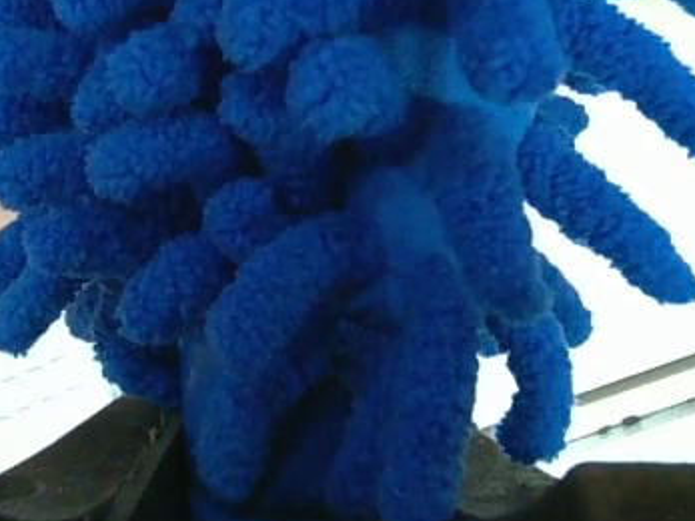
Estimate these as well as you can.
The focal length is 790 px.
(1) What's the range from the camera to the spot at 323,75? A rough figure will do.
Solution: 7 centimeters
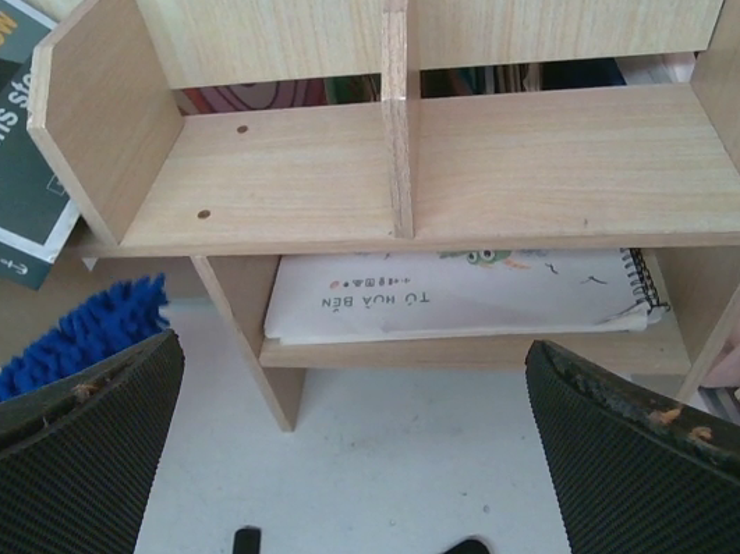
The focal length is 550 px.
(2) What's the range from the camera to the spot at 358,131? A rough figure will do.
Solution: 39 centimeters
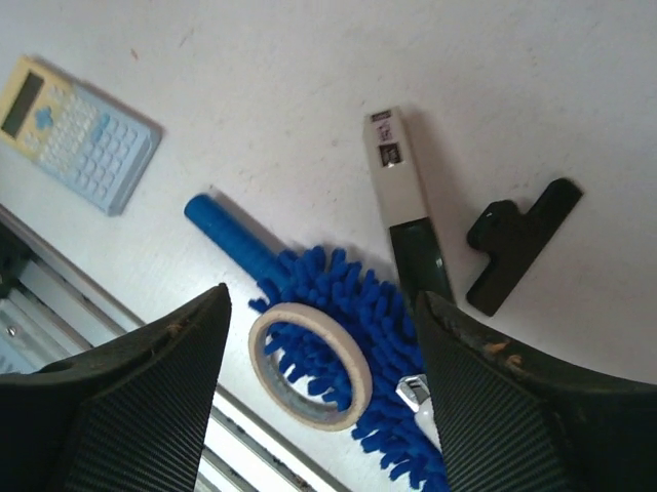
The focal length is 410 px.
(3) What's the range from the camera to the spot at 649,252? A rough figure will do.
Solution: 25 centimeters
